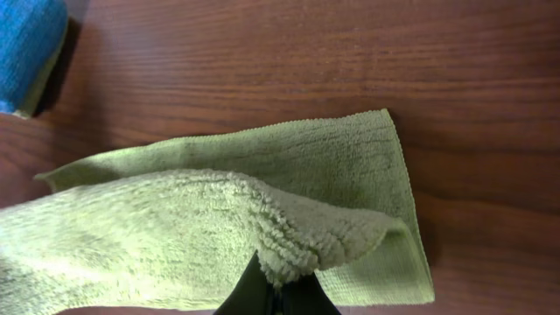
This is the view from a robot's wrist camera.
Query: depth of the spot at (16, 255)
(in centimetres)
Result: roughly 19.1 centimetres
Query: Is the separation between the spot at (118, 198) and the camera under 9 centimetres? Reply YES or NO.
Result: NO
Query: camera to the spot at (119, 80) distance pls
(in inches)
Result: roughly 10.9 inches
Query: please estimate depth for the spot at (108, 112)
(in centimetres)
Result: roughly 27.1 centimetres
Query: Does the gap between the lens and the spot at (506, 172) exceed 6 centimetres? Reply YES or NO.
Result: YES
